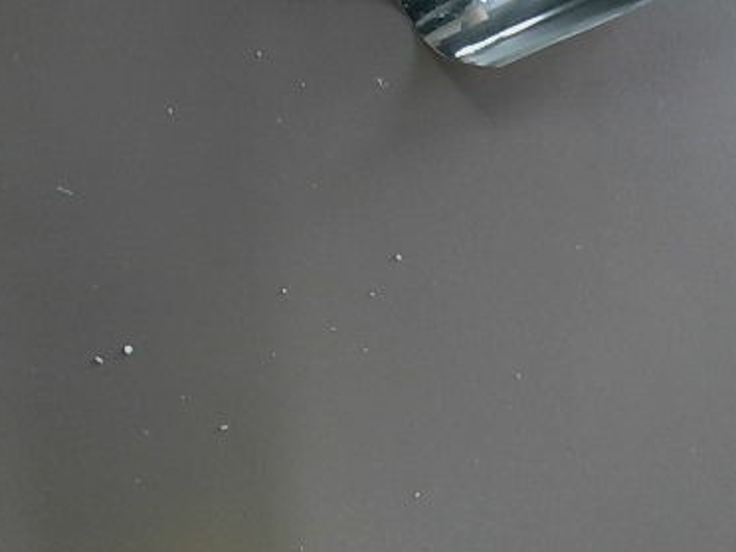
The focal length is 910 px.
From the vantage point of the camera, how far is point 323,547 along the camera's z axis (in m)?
0.34

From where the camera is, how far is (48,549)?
0.35 meters

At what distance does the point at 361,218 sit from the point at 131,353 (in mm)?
97

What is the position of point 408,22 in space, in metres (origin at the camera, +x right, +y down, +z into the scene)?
(0.015, -0.092, 0.332)

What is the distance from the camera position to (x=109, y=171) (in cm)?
34.0

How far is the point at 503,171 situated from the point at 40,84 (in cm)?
17.0

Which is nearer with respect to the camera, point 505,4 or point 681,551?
point 505,4

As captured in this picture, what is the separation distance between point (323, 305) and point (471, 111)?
0.09 meters

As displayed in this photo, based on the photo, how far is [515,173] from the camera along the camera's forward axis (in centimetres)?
33.3

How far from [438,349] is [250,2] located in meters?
0.14

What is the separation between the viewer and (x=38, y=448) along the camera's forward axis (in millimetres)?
345

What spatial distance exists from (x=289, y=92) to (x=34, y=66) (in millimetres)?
92

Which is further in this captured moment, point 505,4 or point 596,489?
point 596,489

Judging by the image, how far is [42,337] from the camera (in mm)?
343

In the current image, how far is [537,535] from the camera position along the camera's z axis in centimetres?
33.8

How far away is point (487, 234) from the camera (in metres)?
0.33

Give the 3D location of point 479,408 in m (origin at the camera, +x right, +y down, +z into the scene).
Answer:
(0.041, 0.049, 0.337)

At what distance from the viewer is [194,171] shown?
13.31 inches

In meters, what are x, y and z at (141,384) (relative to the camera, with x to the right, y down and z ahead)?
(-0.083, 0.040, 0.342)

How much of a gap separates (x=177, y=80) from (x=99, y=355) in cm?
10.4
